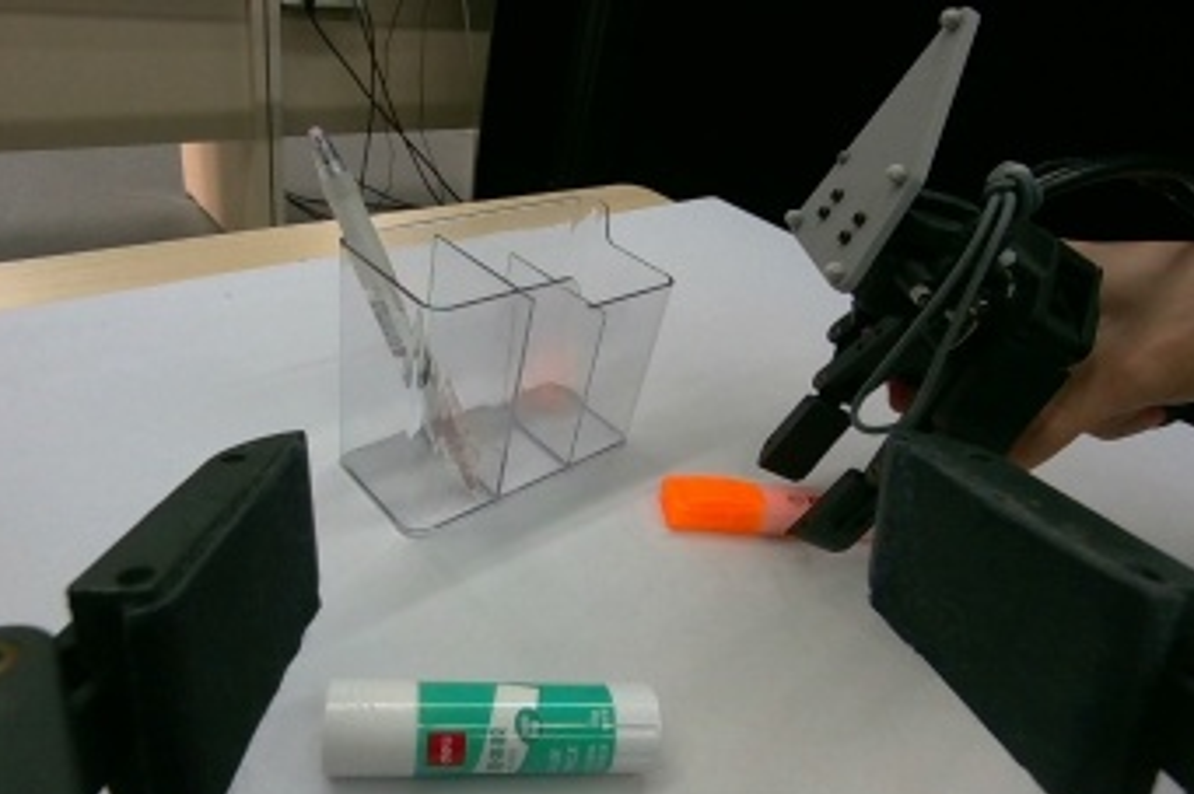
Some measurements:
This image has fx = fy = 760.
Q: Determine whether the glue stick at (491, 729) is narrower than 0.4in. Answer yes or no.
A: No
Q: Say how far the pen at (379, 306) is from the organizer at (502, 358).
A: 1.8in
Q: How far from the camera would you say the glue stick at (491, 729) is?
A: 8.3in
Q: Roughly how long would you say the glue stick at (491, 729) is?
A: 3.7in
